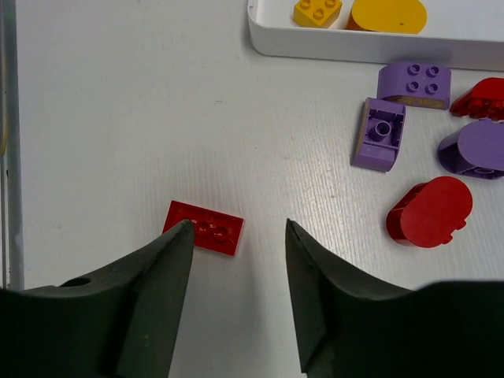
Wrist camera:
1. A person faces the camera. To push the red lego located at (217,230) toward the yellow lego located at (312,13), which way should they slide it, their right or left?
left
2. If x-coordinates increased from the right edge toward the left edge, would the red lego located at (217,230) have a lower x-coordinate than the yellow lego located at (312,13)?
no
